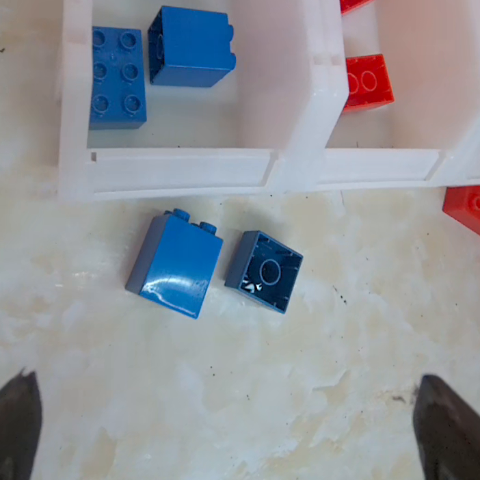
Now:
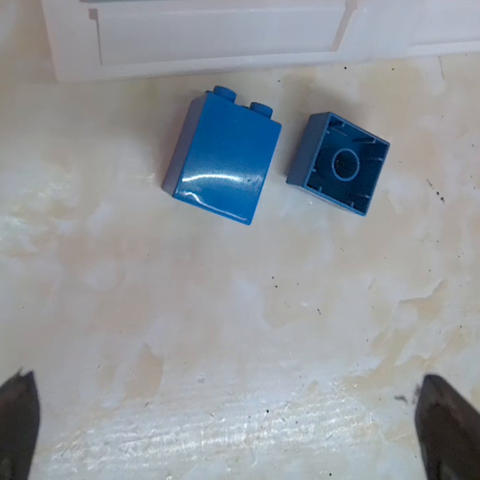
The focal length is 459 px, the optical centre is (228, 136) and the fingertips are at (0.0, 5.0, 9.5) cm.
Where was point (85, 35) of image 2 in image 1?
[85, 171]
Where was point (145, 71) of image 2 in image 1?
[124, 196]
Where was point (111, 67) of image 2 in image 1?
[100, 193]
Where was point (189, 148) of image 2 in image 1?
[152, 257]
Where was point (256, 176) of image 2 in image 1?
[203, 280]
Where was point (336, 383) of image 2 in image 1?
[261, 463]
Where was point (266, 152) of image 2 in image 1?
[210, 261]
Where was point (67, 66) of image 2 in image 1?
[68, 192]
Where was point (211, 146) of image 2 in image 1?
[169, 256]
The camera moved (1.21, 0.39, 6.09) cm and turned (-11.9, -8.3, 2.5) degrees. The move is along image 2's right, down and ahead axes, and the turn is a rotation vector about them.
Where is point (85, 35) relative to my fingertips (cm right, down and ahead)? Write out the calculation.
Same point in image 1: (85, 171)
Lens distortion: small
Without the rotation = (85, 171) rotated by (11.9, 8.3, -2.5) degrees = (155, 80)
Parallax in x = 155 - 85 = 70 px
Pixels from centre = 155 - 228 = -73 px
Depth = (focal length × move right - pixels from centre × move ahead) / parallax = (459 × 1.21 - (-73) × 6.09) / 70 = (555.39 - (-444.57)) / 70 = 999.96 / 70 = 14.3 cm
Right of the camera ≈ -4.4 cm
Down from the camera ≈ -2.9 cm
From the fingertips = (right, down, depth) - fingertips = (-4.4, -2.9, 14.3) - (0.0, 5.0, 9.5) = (-4.4, -7.9, 4.8) cm
Is that point where the fingertips would close? no
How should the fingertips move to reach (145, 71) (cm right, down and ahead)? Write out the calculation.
Same point in image 1: (124, 196)
Lens distortion: small
Without the rotation = (124, 196) rotated by (11.9, 8.3, -2.5) degrees = (193, 103)
Parallax in x = 193 - 145 = 48 px
Pixels from centre = 193 - 228 = -35 px
Depth = (focal length × move right - pixels from centre × move ahead) / parallax = (459 × 1.21 - (-35) × 6.09) / 48 = (555.39 - (-213.15)) / 48 = 768.54 / 48 = 16.0 cm
Right of the camera ≈ -2.9 cm
Down from the camera ≈ -2.1 cm
From the fingertips = (right, down, depth) - fingertips = (-2.9, -2.1, 16.0) - (0.0, 5.0, 9.5) = (-2.9, -7.1, 6.5) cm
Is that point where the fingertips would close? no
